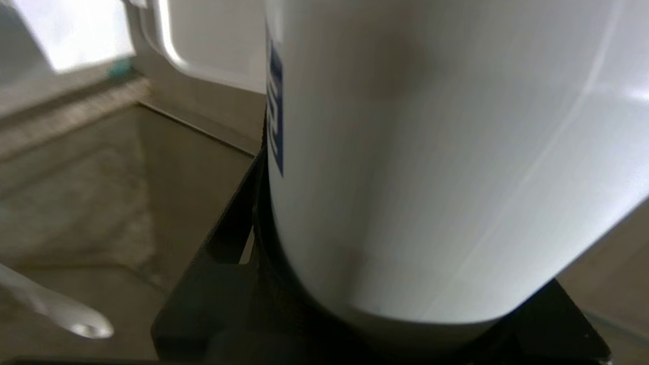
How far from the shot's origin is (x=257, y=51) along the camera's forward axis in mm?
272

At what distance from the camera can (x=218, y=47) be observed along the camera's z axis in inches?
11.03

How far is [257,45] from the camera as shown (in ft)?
0.884

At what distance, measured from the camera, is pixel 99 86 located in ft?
0.949

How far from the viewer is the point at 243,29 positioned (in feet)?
0.869

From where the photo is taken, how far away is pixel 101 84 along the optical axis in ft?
0.954

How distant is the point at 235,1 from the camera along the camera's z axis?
0.254m

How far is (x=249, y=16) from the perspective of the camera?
257 mm
